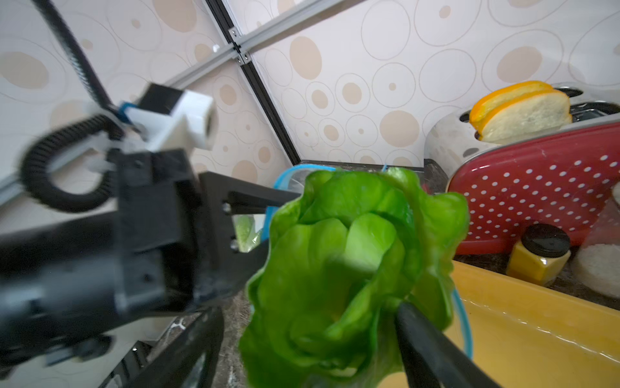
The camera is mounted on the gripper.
Prompt: What's the sideways correction so the jaws line up with the yellow tray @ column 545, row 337? Use a full sentence.
Response: The lateral offset of the yellow tray from the gripper fingertips is 32.2 cm right.

Prompt: How far must the jaws travel forward to reach the level of the yellow tray? Use a full sentence.
Response: The remaining forward travel before the fingers are even with the yellow tray is 12.2 cm.

Prompt: Looking at the wrist camera feed, what's the up/down separation between the yellow tray and the gripper's pointing line? Use a full sentence.
Response: The gripper's vertical error to the yellow tray, expressed in its own frame, is 20.9 cm down.

